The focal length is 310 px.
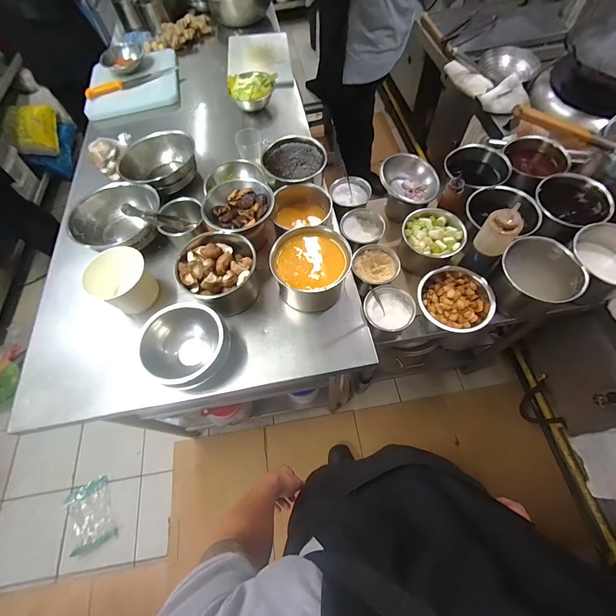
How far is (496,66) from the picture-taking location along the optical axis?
130.1cm

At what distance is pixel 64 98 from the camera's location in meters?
1.474

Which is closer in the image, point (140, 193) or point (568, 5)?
point (140, 193)

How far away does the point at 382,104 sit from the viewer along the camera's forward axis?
2414 mm

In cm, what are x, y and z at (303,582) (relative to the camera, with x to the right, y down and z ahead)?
(-0.3, 18.2, 20.2)

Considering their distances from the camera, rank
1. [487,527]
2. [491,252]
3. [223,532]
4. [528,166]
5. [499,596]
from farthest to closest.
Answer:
[528,166], [491,252], [223,532], [487,527], [499,596]

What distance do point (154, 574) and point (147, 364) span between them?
1.114 meters

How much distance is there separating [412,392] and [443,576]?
134.0 centimetres

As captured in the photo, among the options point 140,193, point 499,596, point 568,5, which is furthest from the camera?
point 568,5

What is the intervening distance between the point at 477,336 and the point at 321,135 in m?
1.865

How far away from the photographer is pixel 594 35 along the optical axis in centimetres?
109.0

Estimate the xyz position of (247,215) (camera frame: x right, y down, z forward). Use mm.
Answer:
(-147, -224, 739)

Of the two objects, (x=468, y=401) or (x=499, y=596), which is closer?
(x=499, y=596)

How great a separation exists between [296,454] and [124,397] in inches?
35.26

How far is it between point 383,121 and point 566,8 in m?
1.021

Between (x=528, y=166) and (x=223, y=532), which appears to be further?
(x=528, y=166)

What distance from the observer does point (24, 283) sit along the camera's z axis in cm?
177.3

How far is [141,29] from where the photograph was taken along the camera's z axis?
4.695ft

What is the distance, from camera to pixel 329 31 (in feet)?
3.938

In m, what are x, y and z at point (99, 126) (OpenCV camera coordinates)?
(-0.795, -0.691, 1.165)

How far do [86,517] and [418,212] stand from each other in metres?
1.656

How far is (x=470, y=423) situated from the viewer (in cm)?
136.1

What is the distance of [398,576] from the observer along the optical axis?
0.205 m
